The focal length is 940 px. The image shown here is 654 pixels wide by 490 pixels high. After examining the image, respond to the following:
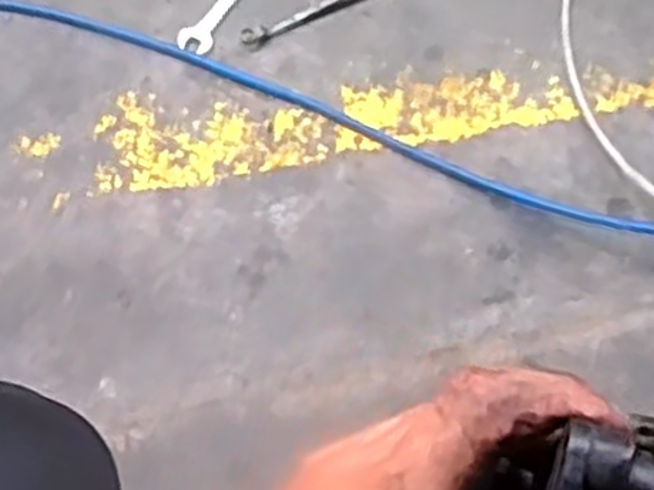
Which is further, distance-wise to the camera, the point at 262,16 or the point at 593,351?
the point at 262,16

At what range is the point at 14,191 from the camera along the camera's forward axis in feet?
2.862

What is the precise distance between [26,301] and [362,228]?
1.059 ft

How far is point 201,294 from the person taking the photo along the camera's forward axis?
0.868 metres

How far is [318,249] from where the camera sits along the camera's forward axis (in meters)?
0.899

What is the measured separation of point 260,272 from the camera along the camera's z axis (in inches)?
34.75

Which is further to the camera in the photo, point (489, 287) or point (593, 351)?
point (489, 287)

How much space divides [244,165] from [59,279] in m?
0.211

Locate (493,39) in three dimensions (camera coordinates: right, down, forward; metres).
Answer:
(0.177, -0.221, 1.007)

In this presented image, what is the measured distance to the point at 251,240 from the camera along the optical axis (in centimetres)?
89.2

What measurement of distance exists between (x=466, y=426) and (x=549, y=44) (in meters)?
0.821

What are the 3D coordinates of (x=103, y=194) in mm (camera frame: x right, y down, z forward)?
(-217, -49, 890)

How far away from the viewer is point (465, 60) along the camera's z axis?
993 mm

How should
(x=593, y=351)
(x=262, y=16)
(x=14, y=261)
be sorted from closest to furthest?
(x=593, y=351) < (x=14, y=261) < (x=262, y=16)

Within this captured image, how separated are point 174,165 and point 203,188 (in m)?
0.038

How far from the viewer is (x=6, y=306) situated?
2.724 ft

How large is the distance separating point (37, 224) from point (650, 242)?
0.583 metres

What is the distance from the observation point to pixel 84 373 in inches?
32.85

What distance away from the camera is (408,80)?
0.976 meters

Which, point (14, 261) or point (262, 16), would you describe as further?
point (262, 16)

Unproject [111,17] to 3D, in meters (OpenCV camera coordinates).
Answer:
(-0.229, -0.242, 0.967)

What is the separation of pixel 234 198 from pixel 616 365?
14.57 inches

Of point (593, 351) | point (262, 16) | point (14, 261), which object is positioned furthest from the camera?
point (262, 16)
